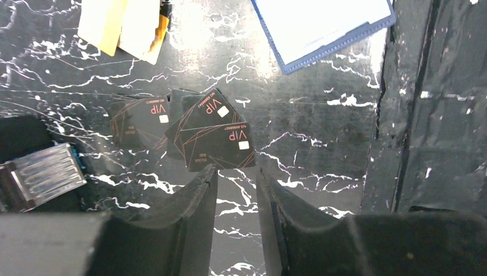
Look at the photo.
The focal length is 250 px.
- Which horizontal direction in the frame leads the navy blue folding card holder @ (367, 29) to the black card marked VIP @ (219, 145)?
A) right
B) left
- B) left
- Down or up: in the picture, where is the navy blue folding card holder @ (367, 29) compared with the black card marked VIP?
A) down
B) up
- B) up
